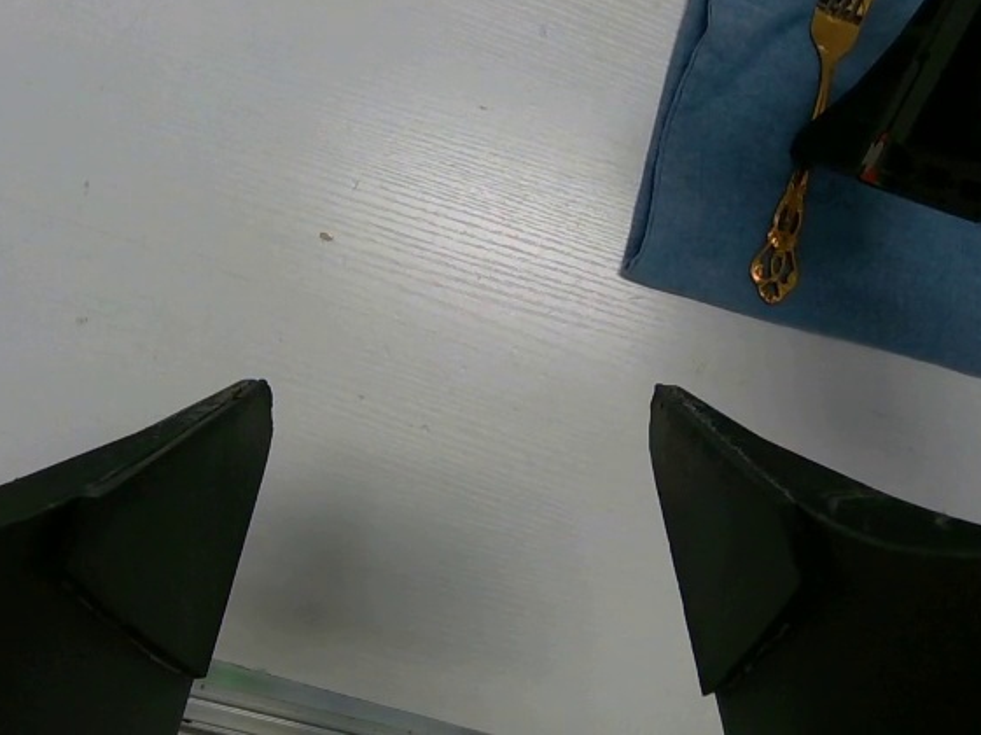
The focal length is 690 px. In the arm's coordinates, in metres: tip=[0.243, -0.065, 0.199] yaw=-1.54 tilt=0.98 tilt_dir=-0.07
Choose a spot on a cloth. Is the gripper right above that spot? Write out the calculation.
Cloth: at (904, 279)
Going straight down, the gripper lands at: (415, 388)
Error right in the image ≈ 0.258 m
Error up in the image ≈ 0.057 m
Image right, in the arm's axes = (cos(yaw), sin(yaw)) = (cos(-1.54), sin(-1.54)) = (0.031, -1.000)
Image up, in the arm's axes = (-sin(yaw), cos(yaw)) = (1.000, 0.031)
Move = error right × image right + error up × image up = 0.258 × (0.031, -1.000) + 0.057 × (1.000, 0.031) = (0.065, -0.256) m
Goal = tip + move = (0.243, -0.065) + (0.065, -0.256) = (0.308, -0.321) m
Length of the move = √(0.065² + (-0.256)²) = 0.264 m
Lined up (within 0.02 m)? 0.264 ≥ 0.02, so no
